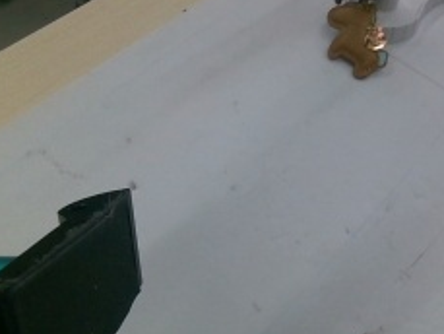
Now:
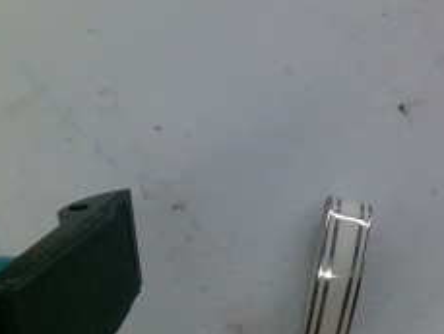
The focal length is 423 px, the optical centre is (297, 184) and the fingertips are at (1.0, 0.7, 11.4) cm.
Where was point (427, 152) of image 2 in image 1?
out of view
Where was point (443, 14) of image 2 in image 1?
[404, 223]
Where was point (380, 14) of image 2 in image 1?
[344, 231]
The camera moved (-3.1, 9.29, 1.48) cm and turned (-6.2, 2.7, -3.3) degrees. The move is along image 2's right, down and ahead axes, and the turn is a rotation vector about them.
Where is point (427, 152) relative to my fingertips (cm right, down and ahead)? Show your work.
Same point in image 1: out of view, so can't triangulate
Estimated depth ≈ 19.8 cm
Right of the camera = (x − centre x) × depth / focal length = (427 − 297) × 19.8 / 423 = 6.1 cm
Down from the camera = (y − centre y) × depth / focal length = (152 − 184) × 19.8 / 423 = -1.5 cm
From the fingertips = (right, down, depth) − fingertips = (6.1, -1.5, 19.8) − (1.0, 0.7, 11.4) = (5.1, -2.2, 8.4) cm
Would closing now pinch that exact spot? no
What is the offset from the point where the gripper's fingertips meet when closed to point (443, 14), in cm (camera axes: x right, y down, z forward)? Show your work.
Same point in image 1: (404, 223)
Lens distortion: small
Corrected for the turn = (404, 223) rotated by (6.2, -2.7, 3.3) degrees = (381, 182)
Disparity in y = 182 − 14 = 168 px
Pixels from centre = 182 − 184 = -2 px
Depth = (focal length × move down − pixels from centre × move ahead) / disparity = (423 × 9.29 − (-2) × 1.48) / 168 = (3929.67 − (-2.96)) / 168 = 3932.63 / 168 = 23.4 cm
Right of the camera ≈ 8.2 cm
Down from the camera ≈ -9.5 cm
From the fingertips = (right, down, depth) − fingertips = (8.2, -9.5, 23.4) − (1.0, 0.7, 11.4) = (7.2, -10.2, 12.0) cm
Would closing now pinch that exact spot? no
